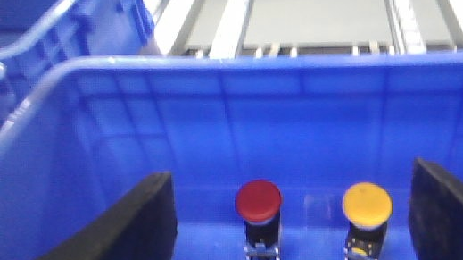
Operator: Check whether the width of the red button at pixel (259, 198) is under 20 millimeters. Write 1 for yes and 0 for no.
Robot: 0
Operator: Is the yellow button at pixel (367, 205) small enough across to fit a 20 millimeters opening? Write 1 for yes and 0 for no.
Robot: 0
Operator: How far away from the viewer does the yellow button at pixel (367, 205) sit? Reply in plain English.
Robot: The z-distance from the camera to the yellow button at pixel (367, 205) is 350 millimeters.
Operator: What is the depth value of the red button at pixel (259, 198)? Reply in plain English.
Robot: In camera coordinates, the red button at pixel (259, 198) has a depth of 364 millimeters.
